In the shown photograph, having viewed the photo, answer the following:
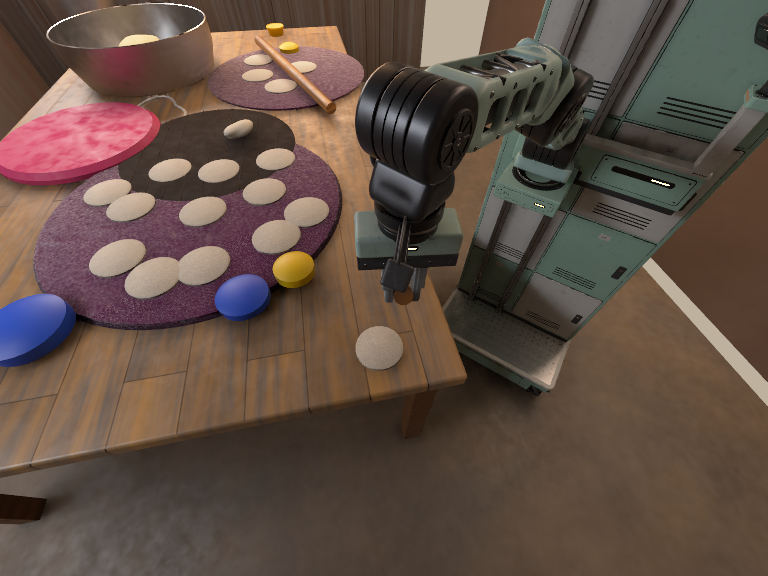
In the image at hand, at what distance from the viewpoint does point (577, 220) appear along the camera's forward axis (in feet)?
3.510

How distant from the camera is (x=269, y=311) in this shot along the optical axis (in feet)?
2.913

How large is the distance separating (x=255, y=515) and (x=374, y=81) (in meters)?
1.489

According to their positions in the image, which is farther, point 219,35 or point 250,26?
point 250,26

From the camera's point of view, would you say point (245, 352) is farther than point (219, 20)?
No

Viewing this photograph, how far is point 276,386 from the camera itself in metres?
0.763

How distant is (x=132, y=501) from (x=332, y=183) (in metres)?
1.430

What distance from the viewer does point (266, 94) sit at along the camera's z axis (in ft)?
5.384

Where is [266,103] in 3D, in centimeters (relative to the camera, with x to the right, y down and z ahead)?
(-56.8, -89.2, 158.2)

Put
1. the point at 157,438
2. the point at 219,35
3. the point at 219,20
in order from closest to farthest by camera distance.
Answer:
the point at 157,438, the point at 219,35, the point at 219,20

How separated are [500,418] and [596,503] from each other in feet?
1.433

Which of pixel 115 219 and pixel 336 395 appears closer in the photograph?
pixel 336 395

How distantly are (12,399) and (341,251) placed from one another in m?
0.846

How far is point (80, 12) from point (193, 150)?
1.556 m

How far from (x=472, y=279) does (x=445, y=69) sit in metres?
1.330

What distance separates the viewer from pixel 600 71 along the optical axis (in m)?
0.791

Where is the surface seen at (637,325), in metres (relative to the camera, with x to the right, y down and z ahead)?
(1.349, 0.199, 1.740)

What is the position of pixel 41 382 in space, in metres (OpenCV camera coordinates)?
(-0.801, 0.221, 0.765)

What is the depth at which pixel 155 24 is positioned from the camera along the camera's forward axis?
1.951 meters

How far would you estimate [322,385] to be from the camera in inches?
30.14

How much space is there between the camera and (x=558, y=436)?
1405mm

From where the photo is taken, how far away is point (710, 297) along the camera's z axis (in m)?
1.741

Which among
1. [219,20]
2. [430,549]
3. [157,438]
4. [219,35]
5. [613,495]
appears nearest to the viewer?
[157,438]
